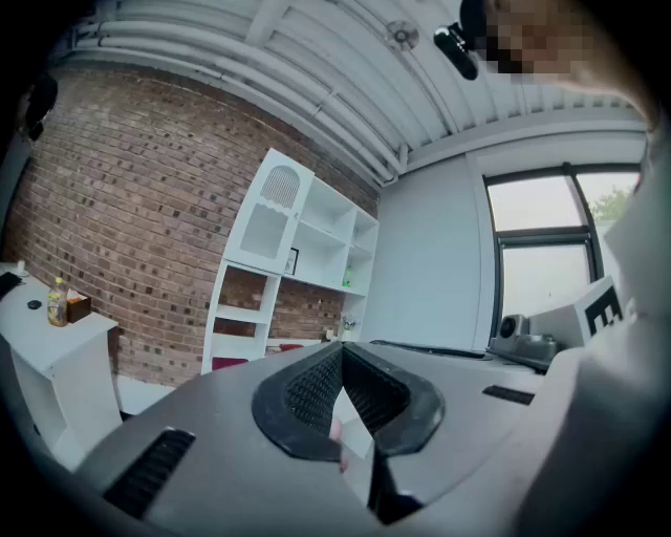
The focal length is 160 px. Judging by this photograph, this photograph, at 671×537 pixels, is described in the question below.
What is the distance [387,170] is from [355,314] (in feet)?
4.686

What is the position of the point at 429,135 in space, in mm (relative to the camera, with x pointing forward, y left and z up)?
(1221, -940, 1337)

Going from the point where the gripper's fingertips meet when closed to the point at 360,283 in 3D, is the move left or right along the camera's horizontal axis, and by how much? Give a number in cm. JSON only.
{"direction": "right", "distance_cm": 17.1}

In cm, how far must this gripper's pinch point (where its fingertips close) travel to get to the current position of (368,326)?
143.5

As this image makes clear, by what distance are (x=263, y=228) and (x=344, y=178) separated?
1.130 metres

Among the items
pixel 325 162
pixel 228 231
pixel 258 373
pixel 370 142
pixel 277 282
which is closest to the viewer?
pixel 258 373

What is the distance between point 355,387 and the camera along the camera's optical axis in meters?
0.087

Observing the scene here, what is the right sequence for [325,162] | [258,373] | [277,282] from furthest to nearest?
[325,162] → [277,282] → [258,373]

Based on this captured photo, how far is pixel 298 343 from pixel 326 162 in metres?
1.627

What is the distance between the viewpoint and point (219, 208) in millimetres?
830

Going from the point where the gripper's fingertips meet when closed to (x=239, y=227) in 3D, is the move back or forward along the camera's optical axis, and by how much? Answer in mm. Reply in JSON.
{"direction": "forward", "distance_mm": 538}

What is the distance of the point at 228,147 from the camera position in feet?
2.685

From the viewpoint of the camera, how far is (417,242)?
1.310m

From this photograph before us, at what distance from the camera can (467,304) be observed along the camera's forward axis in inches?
35.20

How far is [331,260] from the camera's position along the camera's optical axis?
3.796ft

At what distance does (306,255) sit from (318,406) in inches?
43.42

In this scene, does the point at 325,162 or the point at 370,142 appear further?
the point at 325,162

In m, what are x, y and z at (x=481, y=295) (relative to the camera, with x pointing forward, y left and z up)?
(0.831, -0.958, -0.201)

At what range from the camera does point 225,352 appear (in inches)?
25.28

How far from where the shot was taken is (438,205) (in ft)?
4.060

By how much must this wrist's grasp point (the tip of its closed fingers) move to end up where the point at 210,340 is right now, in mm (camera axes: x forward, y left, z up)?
(448, 585, -286)

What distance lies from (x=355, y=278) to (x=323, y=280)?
0.293m

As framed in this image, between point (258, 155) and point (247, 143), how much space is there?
13.4 centimetres

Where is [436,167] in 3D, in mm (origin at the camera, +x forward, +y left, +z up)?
(1324, -1019, 1015)

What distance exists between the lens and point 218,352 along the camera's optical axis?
617 millimetres

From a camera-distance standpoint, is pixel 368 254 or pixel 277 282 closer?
pixel 277 282
